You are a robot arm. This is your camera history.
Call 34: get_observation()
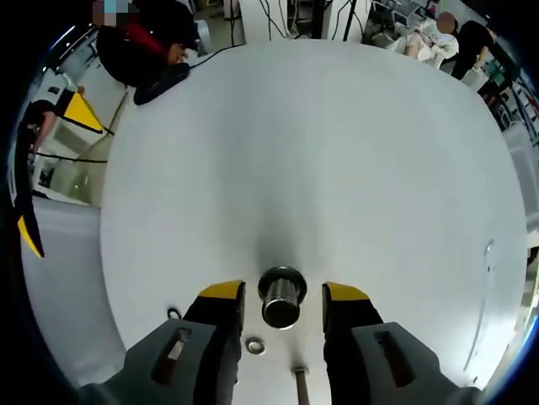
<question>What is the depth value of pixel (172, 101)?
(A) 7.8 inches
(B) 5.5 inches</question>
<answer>(A)</answer>
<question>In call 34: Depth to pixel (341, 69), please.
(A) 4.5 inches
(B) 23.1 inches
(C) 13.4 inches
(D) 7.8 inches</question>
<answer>(D)</answer>
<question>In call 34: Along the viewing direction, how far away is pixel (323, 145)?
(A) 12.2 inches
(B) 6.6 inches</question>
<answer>(B)</answer>
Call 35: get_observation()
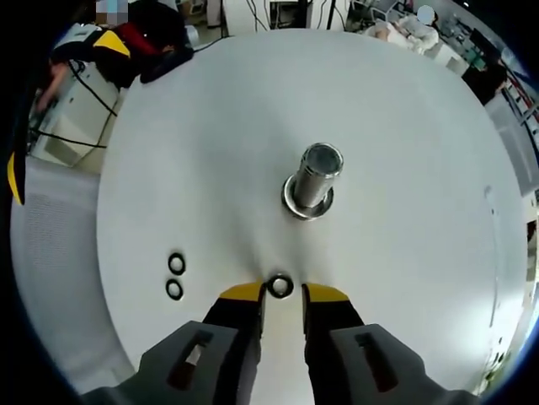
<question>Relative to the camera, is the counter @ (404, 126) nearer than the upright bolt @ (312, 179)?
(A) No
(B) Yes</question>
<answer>(A)</answer>
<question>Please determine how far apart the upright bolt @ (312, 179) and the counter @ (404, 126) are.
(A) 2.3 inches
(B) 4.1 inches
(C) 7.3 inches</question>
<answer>(C)</answer>
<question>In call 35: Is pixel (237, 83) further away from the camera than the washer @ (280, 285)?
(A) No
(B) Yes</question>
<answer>(B)</answer>
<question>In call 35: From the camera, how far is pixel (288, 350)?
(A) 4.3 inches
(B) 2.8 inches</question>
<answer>(A)</answer>
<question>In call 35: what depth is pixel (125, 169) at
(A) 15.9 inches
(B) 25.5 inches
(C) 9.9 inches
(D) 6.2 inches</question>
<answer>(D)</answer>
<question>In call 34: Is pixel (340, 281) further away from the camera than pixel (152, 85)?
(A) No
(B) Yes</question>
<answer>(A)</answer>
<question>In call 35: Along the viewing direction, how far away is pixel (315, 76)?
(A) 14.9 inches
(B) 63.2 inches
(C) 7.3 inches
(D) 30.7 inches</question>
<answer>(C)</answer>
